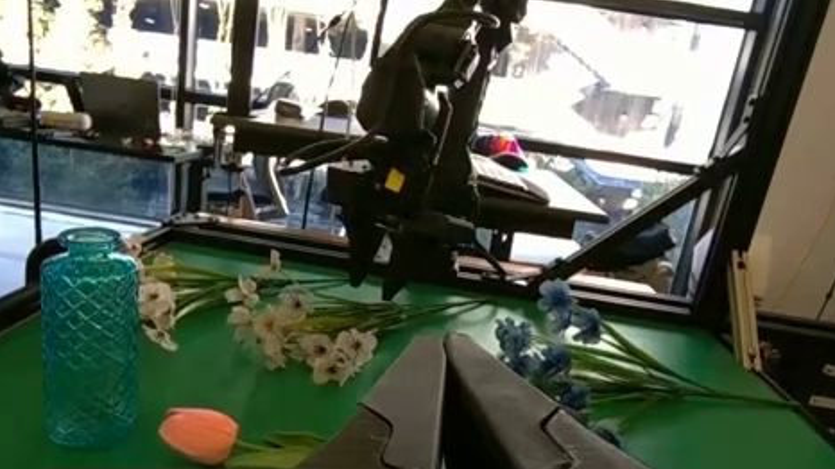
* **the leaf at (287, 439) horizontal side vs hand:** Left
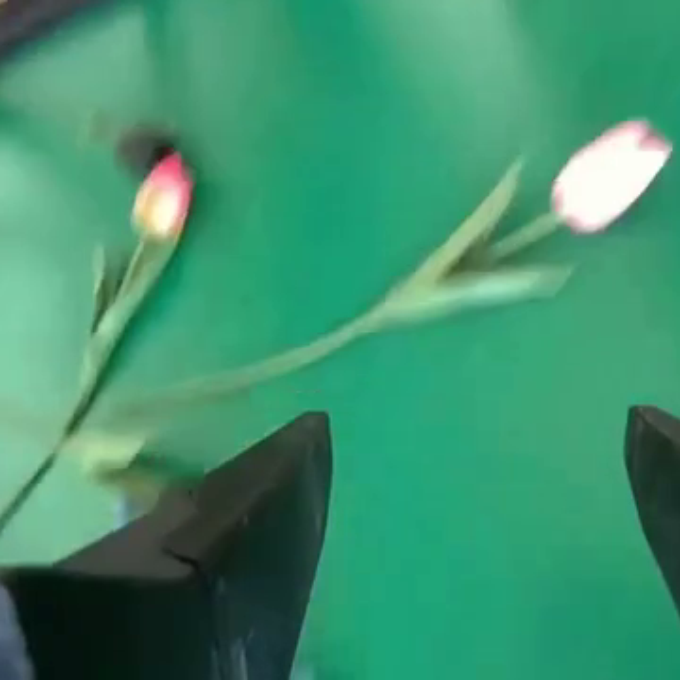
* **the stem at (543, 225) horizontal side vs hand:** Right
